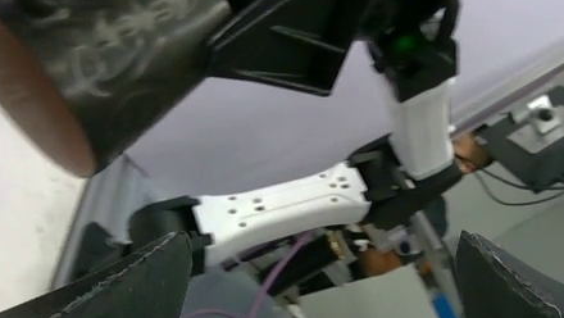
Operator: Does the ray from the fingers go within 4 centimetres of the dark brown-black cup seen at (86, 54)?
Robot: No.
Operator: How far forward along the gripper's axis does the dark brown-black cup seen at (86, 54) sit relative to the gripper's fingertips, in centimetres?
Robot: Approx. 5.0 centimetres.
